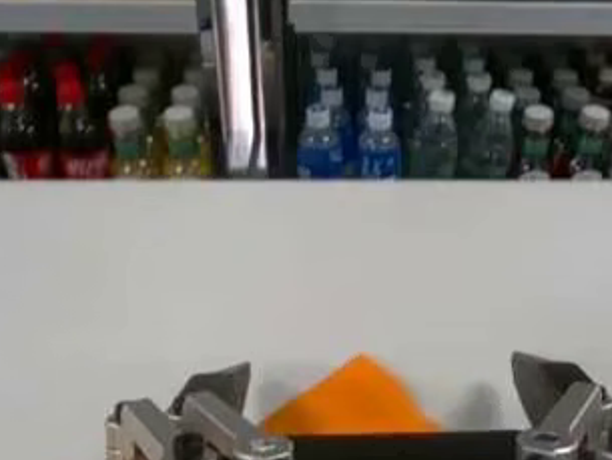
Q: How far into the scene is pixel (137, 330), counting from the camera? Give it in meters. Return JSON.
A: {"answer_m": 0.250}
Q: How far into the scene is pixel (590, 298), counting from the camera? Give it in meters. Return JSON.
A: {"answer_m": 0.258}
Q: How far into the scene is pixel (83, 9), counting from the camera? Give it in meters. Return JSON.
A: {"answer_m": 0.786}
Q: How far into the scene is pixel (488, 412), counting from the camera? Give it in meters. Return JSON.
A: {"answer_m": 0.216}
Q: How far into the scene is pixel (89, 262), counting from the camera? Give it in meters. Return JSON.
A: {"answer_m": 0.281}
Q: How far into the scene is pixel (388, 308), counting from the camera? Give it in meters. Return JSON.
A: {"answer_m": 0.257}
